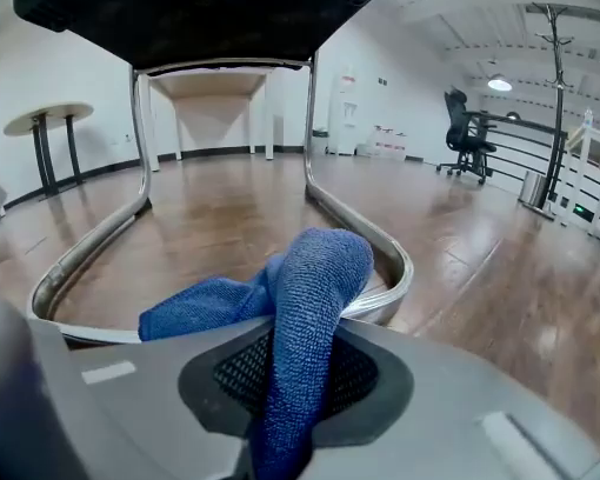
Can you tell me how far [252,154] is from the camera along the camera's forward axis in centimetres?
181.6

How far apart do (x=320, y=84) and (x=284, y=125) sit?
866 millimetres

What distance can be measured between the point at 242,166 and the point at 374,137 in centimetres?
259.8

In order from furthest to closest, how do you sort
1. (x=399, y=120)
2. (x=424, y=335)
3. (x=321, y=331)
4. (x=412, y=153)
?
(x=412, y=153) > (x=399, y=120) > (x=424, y=335) > (x=321, y=331)

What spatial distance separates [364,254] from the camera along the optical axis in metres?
0.095

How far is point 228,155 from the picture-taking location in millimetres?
1719

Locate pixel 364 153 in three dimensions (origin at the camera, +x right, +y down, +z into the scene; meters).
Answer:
(1.074, -1.435, 2.655)

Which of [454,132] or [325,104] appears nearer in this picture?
[454,132]

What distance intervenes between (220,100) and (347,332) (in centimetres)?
248.5

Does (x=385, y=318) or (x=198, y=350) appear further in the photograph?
(x=385, y=318)

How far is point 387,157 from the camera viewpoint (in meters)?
2.848

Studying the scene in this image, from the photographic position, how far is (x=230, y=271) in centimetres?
21.7

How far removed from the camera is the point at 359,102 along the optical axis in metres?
2.167

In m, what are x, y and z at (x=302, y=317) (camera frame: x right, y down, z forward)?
(0.001, 0.036, 0.079)

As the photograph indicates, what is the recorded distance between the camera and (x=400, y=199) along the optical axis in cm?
52.8

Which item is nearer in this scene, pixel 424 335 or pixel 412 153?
pixel 424 335

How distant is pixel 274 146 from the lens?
2.149 metres

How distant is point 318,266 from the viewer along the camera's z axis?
0.085 m

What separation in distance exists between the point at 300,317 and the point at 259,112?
8.142 feet

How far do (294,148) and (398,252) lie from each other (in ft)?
7.697

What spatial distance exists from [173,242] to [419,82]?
186.12 inches

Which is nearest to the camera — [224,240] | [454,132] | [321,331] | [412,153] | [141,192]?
[321,331]

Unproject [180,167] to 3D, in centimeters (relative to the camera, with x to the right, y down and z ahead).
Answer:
(-89.7, -53.0, 111.4)
